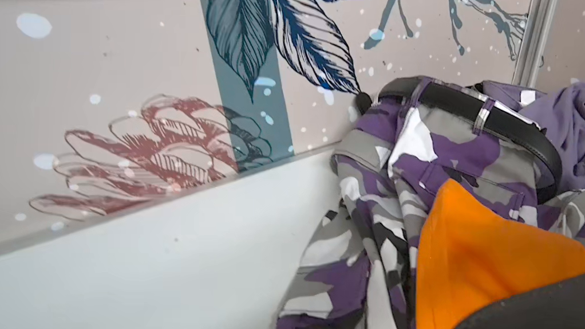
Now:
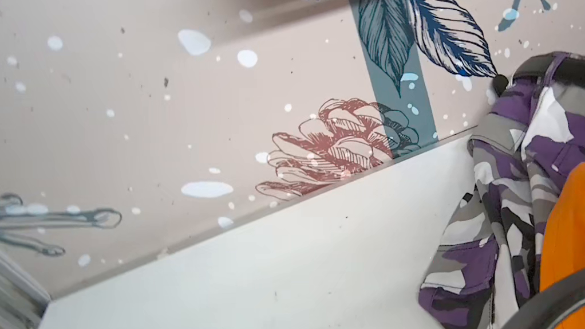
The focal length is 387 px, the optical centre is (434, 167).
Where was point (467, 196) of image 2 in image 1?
[330, 214]
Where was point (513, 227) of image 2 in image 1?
[387, 242]
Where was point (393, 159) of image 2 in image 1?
[239, 172]
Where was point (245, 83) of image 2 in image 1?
[26, 58]
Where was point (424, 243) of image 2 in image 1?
[280, 266]
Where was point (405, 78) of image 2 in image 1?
[260, 82]
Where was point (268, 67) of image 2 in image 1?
[67, 43]
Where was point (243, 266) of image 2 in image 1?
[1, 312]
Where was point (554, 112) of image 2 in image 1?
[420, 132]
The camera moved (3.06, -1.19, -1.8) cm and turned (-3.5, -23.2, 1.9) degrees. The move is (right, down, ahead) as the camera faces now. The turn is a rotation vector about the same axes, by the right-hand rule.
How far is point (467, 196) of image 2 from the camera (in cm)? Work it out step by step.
In image 1: (330, 214)
Lens distortion: small
Corrected for the turn = (330, 214) rotated by (3.5, 23.2, -1.9) degrees = (491, 190)
Disparity in x = 491 - 467 = 24 px
Pixels from centre = 491 - 434 = 57 px
Depth = (focal length * move right - pixels from centre * move ahead) / disparity = (387 * 3.06 - 57 * (-1.8)) / 24 = (1184.22 - (-102.6)) / 24 = 1286.82 / 24 = 53.6 cm
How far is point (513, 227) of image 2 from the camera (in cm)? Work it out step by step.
In image 1: (387, 242)
Lens distortion: small
Corrected for the turn = (387, 242) rotated by (3.5, 23.2, -1.9) degrees = (549, 218)
Disparity in x = 549 - 513 = 36 px
Pixels from centre = 549 - 434 = 115 px
Depth = (focal length * move right - pixels from centre * move ahead) / disparity = (387 * 3.06 - 115 * (-1.8)) / 36 = (1184.22 - (-207)) / 36 = 1391.22 / 36 = 38.6 cm
